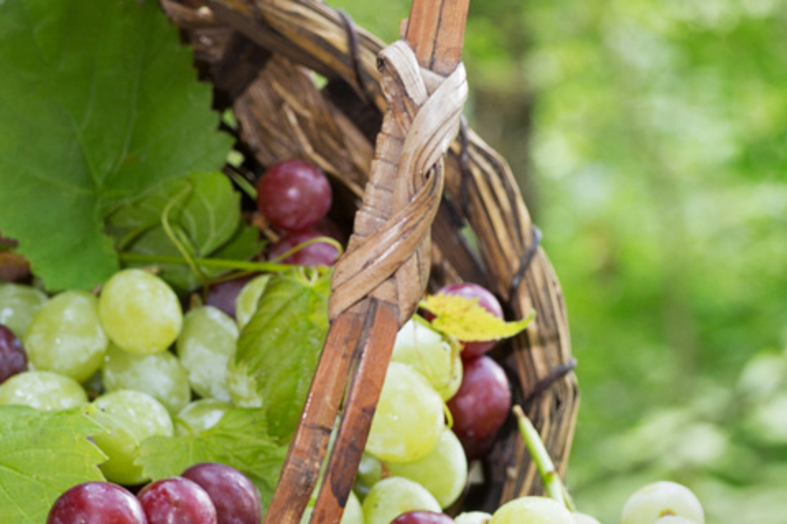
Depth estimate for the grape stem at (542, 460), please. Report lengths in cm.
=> About 41.8 centimeters
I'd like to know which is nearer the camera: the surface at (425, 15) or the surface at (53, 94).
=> The surface at (425, 15)
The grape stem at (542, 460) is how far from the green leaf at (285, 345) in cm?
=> About 7.2 centimeters
